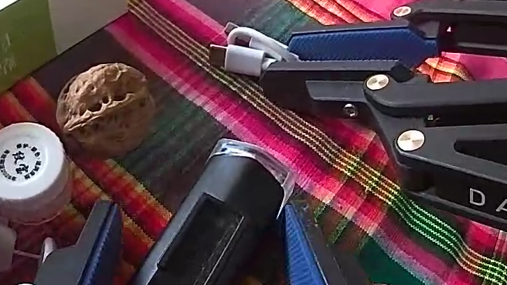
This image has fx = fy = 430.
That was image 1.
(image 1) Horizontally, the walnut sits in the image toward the left.
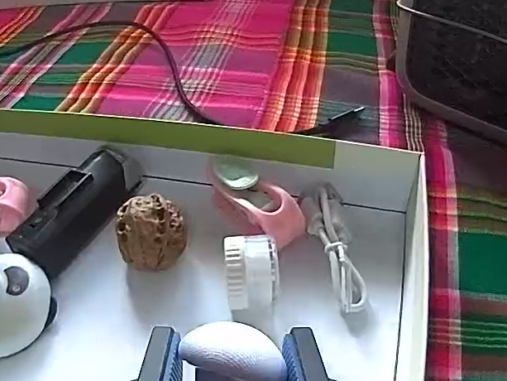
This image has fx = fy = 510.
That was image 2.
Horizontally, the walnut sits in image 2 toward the left.
